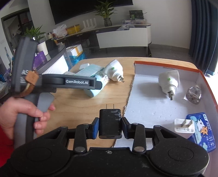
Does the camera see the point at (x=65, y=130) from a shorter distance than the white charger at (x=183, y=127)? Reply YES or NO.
YES.
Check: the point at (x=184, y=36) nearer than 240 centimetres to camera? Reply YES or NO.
YES.
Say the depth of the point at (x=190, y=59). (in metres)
About 1.070 metres.
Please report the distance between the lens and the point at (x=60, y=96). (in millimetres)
About 320 millimetres.
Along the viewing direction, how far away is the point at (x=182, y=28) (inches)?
About 38.4 inches.
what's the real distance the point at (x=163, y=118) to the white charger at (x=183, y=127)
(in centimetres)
About 7.2 centimetres.
